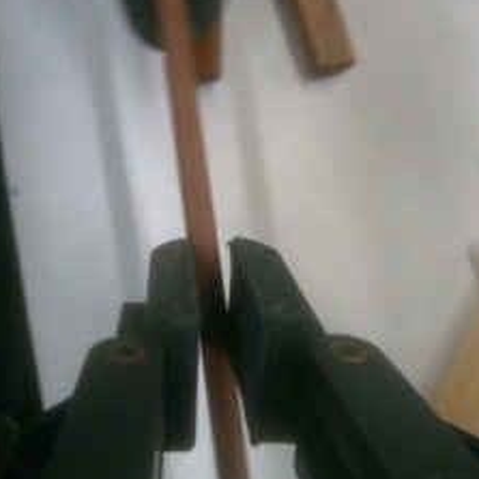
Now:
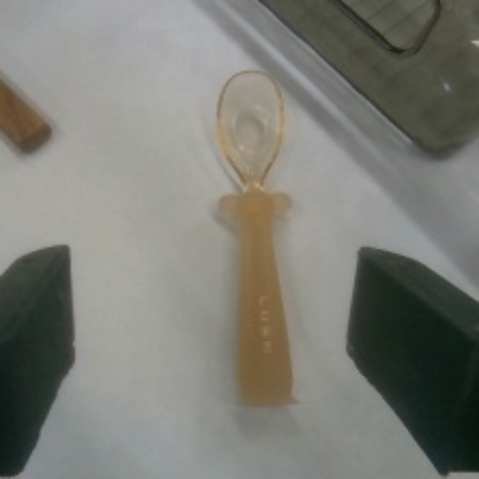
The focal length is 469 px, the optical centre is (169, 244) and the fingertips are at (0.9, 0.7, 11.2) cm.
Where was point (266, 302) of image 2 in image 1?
out of view
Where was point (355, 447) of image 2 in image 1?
out of view
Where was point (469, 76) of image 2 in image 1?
out of view
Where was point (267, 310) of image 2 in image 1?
out of view
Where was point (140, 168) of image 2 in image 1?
[421, 161]
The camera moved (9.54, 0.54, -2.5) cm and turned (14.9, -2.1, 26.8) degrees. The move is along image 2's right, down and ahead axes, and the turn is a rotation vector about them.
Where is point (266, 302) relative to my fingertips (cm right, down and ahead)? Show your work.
Match in image 1: out of view, so can't triangulate
Estimated depth ≈ 16.1 cm
Right of the camera = (x - centre x) · depth / focal length = (266 - 169) · 16.1 / 469 = 3.3 cm
Down from the camera = (y - centre y) · depth / focal length = (302 - 244) · 16.1 / 469 = 2.0 cm
Offset = (right, down, depth) - fingertips = (3.3, 2.0, 16.1) - (0.9, 0.7, 11.2) = (2.4, 1.3, 4.9) cm
Would closing now pinch that exact spot? no
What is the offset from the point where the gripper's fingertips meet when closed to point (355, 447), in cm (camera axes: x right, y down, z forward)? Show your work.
Match in image 1: out of view, so can't triangulate
Estimated depth ≈ 15.9 cm
Right of the camera = (x - centre x) · depth / focal length = (355 - 169) · 15.9 / 469 = 6.3 cm
Down from the camera = (y - centre y) · depth / focal length = (447 - 244) · 15.9 / 469 = 6.9 cm
Offset = (right, down, depth) - fingertips = (6.3, 6.9, 15.9) - (0.9, 0.7, 11.2) = (5.4, 6.2, 4.7) cm
Would closing now pinch that exact spot? no
